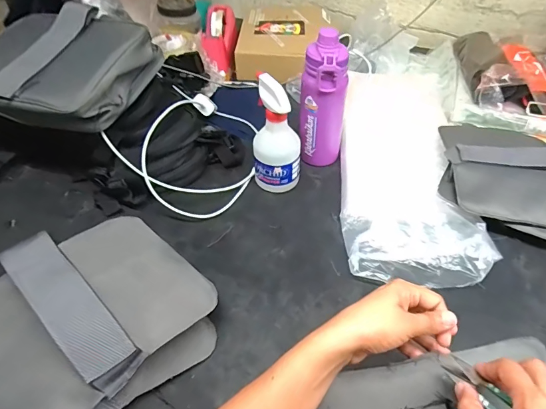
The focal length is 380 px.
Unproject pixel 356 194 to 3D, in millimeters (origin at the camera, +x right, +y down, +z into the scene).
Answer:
(143, -17, 635)

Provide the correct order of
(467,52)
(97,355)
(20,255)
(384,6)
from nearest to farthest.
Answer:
(97,355), (20,255), (467,52), (384,6)

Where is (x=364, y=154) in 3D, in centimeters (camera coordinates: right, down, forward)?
(17.2, -9.5, 70.5)

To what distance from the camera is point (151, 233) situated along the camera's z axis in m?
0.545

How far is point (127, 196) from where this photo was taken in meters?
0.639

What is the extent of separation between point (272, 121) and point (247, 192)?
0.142m

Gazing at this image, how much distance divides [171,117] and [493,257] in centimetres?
57.4

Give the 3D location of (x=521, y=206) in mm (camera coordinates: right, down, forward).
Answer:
(395, 4, 572)

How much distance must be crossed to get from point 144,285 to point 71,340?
0.100m

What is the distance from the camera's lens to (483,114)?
743 mm

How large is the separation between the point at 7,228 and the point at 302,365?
0.541m

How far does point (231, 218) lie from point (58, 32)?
1.381 ft

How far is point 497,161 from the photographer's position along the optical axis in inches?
24.65

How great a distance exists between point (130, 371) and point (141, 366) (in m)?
0.027

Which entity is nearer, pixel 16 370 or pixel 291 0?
pixel 16 370

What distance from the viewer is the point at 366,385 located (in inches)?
14.06

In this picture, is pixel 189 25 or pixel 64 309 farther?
pixel 189 25

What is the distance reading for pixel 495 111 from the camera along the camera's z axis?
0.739 m

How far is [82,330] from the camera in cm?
40.5

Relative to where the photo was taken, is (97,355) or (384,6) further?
(384,6)

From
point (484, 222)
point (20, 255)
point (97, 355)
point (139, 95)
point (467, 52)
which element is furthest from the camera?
point (467, 52)

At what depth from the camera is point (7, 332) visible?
0.458m

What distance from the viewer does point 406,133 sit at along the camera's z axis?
74.4cm
